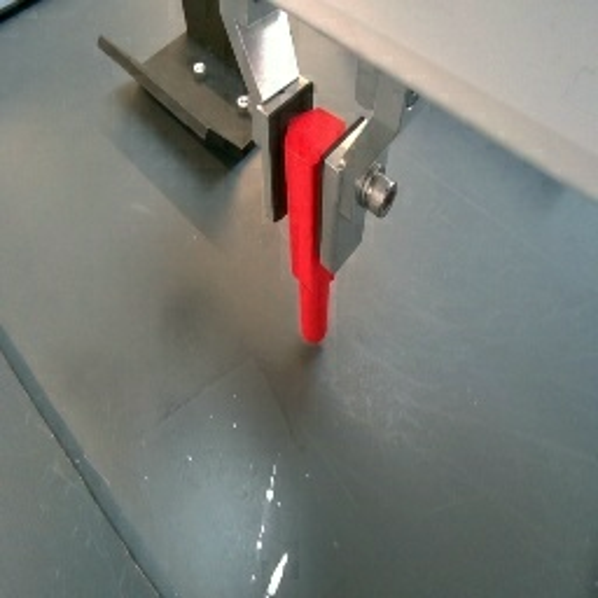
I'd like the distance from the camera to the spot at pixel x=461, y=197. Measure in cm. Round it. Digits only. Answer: 26
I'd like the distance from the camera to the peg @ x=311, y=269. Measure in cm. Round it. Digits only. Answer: 16
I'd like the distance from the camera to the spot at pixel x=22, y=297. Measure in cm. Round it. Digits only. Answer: 22
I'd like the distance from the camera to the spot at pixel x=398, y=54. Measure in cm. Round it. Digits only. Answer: 7
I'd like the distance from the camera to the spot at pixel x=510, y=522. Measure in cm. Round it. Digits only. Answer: 18
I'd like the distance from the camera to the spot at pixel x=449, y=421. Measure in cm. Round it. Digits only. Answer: 20
